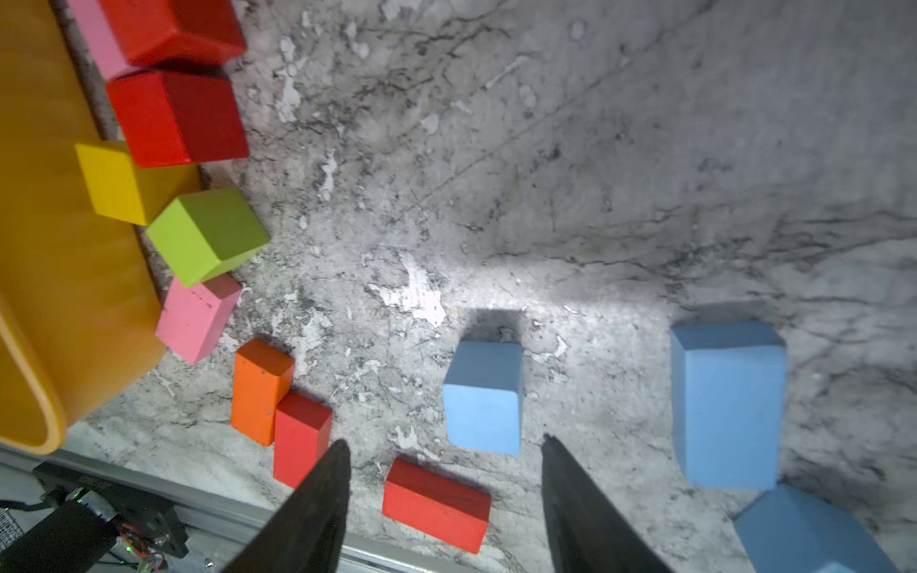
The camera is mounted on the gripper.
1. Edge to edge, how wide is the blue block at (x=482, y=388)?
1.2 in
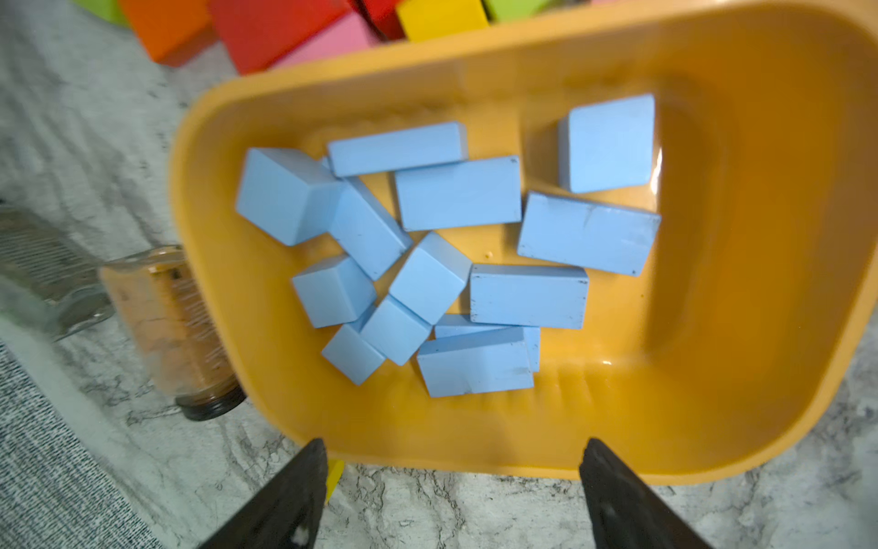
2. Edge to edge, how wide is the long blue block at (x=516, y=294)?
1.2 in
